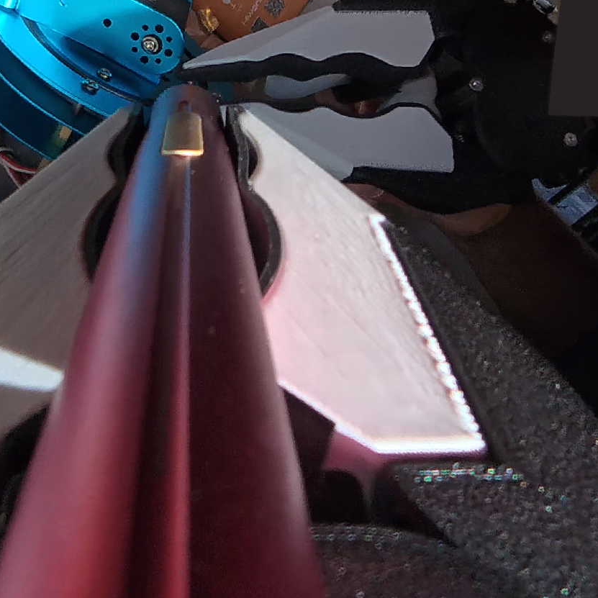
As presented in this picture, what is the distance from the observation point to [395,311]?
0.281 feet

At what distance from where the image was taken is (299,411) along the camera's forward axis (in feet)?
0.241

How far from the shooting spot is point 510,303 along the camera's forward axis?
345 millimetres

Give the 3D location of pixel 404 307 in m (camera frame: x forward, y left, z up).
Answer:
(0.086, -0.014, 0.000)

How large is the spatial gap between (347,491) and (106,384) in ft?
0.091

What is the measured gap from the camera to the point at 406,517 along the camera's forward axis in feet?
0.226

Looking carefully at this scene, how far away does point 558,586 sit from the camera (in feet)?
0.210

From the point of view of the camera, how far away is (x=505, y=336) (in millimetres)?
85

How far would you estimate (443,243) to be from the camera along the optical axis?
1.424 ft

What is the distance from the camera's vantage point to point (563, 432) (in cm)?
7.6

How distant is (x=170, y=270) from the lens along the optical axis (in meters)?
0.067

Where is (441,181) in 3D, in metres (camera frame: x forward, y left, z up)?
(0.221, -0.050, 0.045)

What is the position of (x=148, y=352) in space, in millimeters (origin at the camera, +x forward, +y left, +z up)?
(60, 16, -5)
